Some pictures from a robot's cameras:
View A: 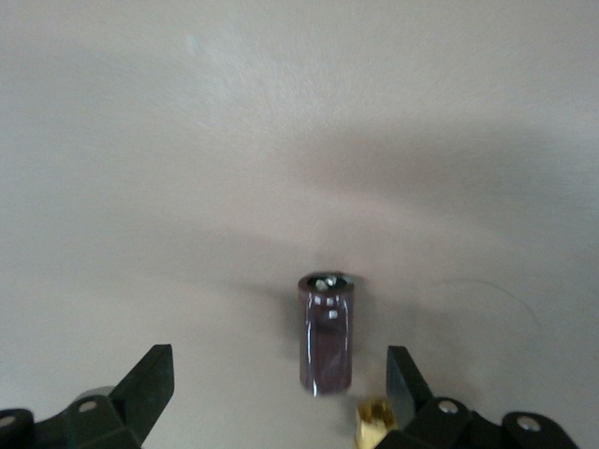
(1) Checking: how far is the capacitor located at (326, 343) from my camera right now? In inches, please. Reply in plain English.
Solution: About 7.4 in from the camera.
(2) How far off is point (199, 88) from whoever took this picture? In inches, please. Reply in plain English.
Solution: About 7.5 in.
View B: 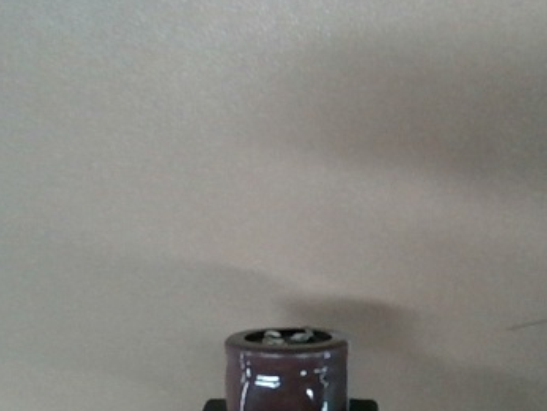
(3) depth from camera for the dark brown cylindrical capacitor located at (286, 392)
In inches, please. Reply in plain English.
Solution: The depth is 5.3 in.
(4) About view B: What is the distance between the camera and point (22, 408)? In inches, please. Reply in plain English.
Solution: That's 8.3 in.
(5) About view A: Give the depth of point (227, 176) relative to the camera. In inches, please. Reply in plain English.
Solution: It's about 7.9 in away.
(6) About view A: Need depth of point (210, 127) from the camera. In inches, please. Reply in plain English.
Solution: It's 7.7 in away.
